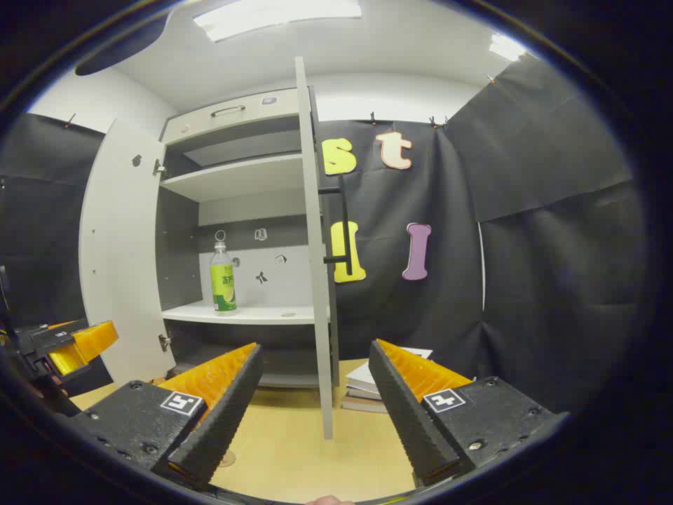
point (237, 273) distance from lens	29.1 in.
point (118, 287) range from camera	13.3 in.
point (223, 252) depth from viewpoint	20.7 in.
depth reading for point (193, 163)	26.2 in.
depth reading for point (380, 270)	38.9 in.
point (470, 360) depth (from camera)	36.8 in.
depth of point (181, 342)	21.7 in.
